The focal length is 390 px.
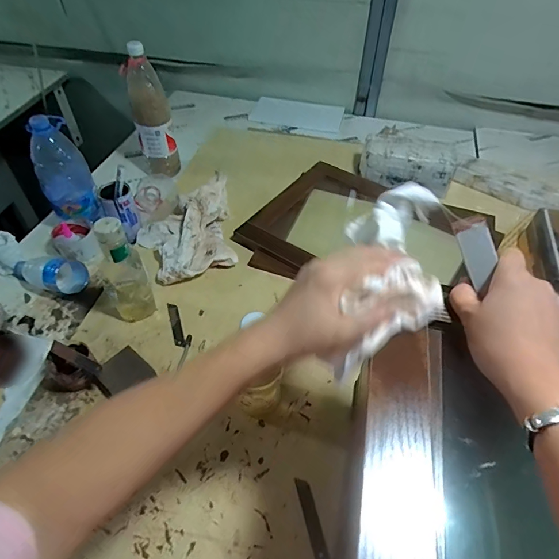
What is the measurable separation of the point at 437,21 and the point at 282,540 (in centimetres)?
126.3

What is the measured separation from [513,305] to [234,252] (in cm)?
57.3

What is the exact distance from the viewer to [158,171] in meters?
0.995

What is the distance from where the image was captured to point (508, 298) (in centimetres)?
30.1

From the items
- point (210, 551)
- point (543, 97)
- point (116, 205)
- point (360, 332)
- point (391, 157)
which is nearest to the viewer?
point (360, 332)

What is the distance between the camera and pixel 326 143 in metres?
1.102

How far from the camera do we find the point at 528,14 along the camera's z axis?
3.458 ft

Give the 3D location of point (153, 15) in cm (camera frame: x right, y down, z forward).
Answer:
(-41.1, -85.9, 126.8)

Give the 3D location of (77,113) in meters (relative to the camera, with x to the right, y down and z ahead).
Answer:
(-0.744, -0.613, 1.432)

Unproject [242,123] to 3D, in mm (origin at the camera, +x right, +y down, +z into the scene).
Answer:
(-114, -486, 1215)

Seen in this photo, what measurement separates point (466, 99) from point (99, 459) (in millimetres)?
1347

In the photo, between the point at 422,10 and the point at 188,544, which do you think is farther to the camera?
the point at 422,10

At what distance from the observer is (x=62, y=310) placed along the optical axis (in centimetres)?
73.4

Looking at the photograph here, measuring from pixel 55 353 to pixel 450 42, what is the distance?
4.102 ft

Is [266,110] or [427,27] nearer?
[427,27]

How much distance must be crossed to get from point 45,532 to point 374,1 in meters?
1.291

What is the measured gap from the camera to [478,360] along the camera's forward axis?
11.98 inches

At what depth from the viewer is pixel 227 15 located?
52.21 inches

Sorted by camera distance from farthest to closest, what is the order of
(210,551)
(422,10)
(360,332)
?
(422,10) > (210,551) > (360,332)

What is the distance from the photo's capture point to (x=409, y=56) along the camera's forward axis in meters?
1.139

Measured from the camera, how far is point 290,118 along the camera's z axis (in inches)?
48.76

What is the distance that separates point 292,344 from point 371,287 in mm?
79
